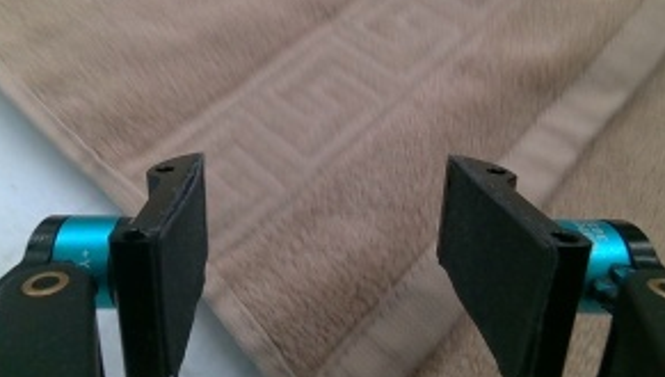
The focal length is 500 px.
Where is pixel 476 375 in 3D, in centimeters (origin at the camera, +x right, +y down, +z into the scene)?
(3.6, 4.7, 13.1)

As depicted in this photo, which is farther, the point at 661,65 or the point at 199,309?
the point at 661,65

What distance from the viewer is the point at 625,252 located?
81mm

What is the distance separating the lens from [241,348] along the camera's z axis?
0.426ft

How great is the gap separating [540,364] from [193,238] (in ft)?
0.190

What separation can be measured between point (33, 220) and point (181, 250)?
94mm

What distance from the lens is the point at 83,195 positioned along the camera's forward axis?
5.92 inches

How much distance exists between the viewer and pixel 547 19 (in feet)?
0.661

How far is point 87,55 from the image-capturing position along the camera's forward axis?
0.181 meters

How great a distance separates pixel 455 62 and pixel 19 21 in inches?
6.84

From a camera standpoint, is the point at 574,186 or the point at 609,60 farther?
the point at 609,60

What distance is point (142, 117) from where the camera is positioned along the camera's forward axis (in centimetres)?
16.8

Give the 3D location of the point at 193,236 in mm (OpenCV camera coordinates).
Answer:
(-25, 9, 86)

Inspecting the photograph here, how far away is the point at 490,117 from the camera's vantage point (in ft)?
0.572

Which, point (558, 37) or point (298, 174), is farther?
point (558, 37)

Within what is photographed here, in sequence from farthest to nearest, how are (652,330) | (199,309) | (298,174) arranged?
(298,174) → (199,309) → (652,330)

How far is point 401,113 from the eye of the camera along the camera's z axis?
0.174 m

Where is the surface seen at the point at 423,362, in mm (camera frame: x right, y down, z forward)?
(23, 44, 131)

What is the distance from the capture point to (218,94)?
0.175 meters

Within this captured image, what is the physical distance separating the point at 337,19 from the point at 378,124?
0.055 meters

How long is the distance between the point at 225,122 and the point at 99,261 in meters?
0.099

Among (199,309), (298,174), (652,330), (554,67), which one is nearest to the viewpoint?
(652,330)

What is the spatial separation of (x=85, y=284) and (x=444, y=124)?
0.133m
